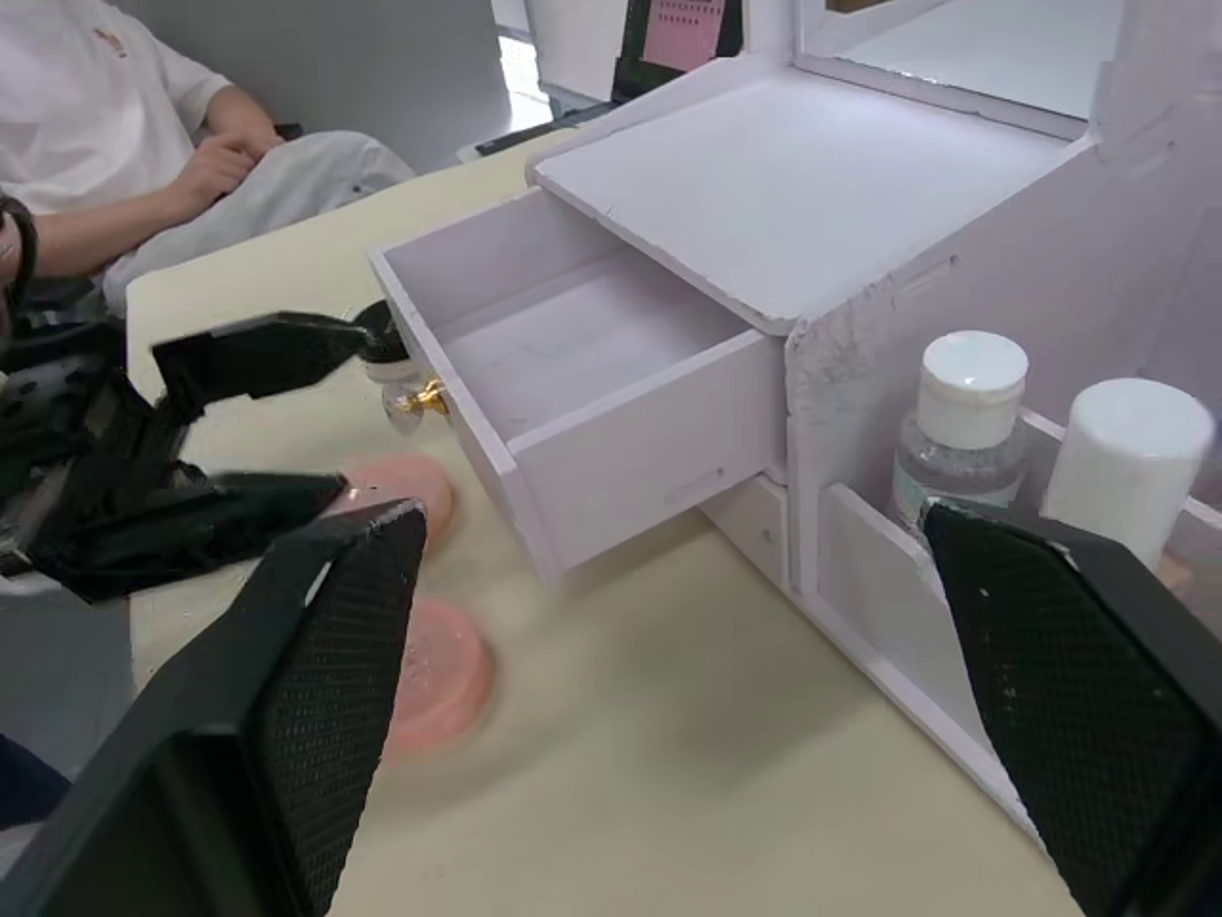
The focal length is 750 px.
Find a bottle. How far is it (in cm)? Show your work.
Location: (961, 449)
Endpoints: (899, 432), (1027, 443)
Size in the image = √((1027 - 899)² + (443 - 432)²) = 128 px
Real size ≈ 3.0 cm
Distance = focal length · real size / size in the image = 750 · 3.0 / 128 = 17.6 cm
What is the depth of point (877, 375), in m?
0.201
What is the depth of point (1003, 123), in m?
0.237
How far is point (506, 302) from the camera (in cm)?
29.9
